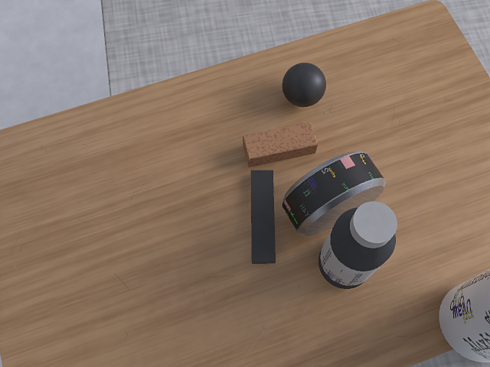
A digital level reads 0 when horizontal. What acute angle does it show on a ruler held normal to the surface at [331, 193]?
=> 71°
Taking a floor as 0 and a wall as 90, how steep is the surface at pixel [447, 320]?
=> 90°
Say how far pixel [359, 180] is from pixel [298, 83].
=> 13.0 cm
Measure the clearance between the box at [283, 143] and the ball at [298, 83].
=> 1.9 cm
